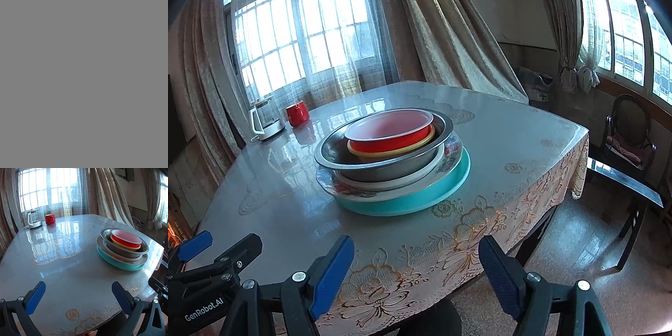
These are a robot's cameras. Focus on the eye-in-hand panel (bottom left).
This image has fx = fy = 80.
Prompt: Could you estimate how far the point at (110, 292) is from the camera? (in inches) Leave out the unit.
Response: 6.4

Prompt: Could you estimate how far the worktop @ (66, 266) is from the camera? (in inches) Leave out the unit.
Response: 9.1

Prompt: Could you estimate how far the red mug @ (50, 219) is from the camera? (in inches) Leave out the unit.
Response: 23.3

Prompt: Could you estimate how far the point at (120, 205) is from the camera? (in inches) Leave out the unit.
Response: 44.7

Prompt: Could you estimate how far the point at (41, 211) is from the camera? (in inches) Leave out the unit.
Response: 36.0

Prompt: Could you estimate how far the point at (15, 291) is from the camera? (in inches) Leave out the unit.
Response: 5.4

